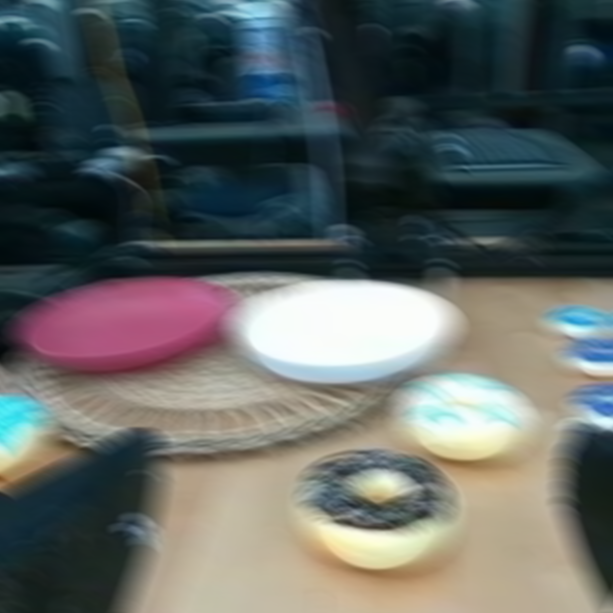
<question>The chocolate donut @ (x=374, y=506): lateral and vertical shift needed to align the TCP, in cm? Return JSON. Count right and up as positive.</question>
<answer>{"right_cm": 2.4, "up_cm": -13.3}</answer>
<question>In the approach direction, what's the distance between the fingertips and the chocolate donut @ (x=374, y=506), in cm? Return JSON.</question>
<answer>{"answer_cm": 18.3}</answer>
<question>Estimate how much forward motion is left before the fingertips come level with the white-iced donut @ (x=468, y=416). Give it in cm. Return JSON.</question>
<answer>{"answer_cm": 26.6}</answer>
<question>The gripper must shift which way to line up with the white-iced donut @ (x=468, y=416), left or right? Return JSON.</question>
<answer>{"answer": "right"}</answer>
